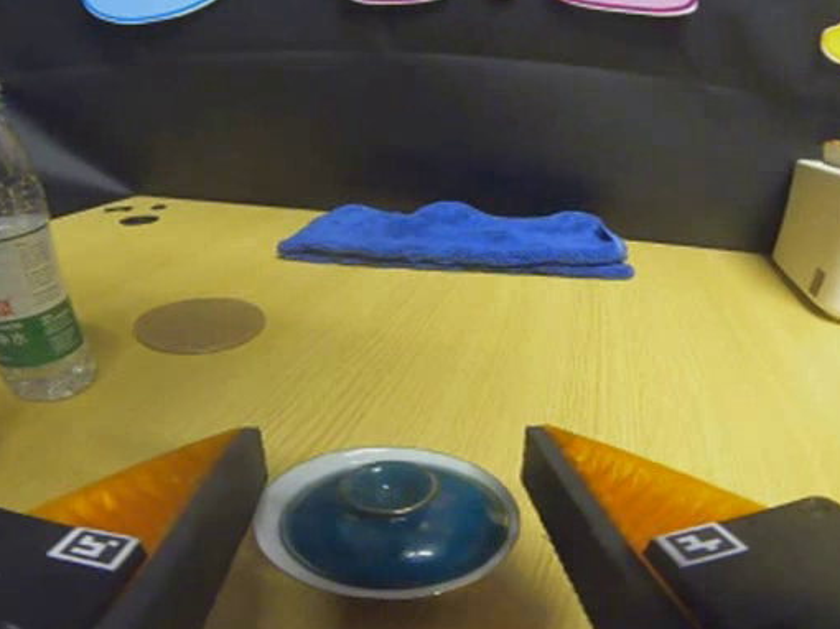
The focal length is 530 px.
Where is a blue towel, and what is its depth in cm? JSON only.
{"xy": [455, 239], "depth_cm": 57.8}
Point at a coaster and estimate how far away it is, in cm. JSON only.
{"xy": [201, 325], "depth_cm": 39.3}
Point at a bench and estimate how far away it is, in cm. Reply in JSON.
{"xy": [686, 387], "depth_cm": 30.3}
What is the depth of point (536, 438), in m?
0.14
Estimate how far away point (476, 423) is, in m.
0.28
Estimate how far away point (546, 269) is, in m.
0.52
